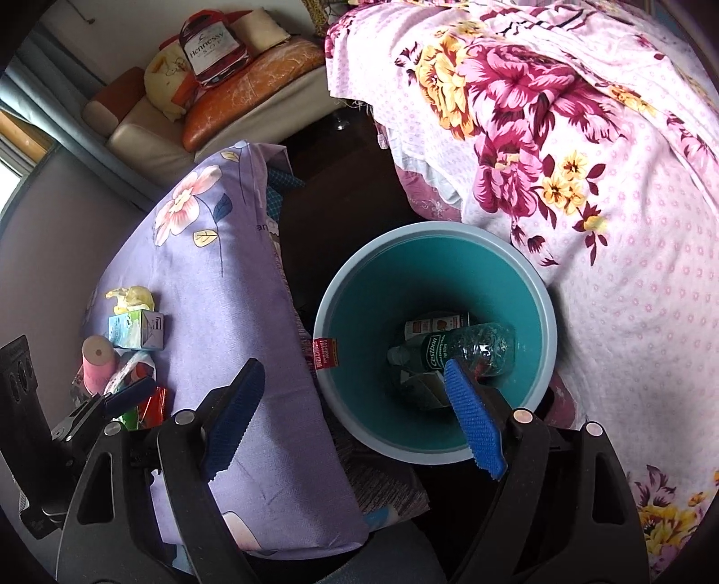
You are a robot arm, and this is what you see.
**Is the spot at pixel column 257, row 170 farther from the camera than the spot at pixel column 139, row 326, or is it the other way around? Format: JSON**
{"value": "spot at pixel column 257, row 170"}

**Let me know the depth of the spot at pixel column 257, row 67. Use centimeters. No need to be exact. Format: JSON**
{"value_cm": 81}

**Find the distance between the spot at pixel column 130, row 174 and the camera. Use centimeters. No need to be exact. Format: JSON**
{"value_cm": 73}

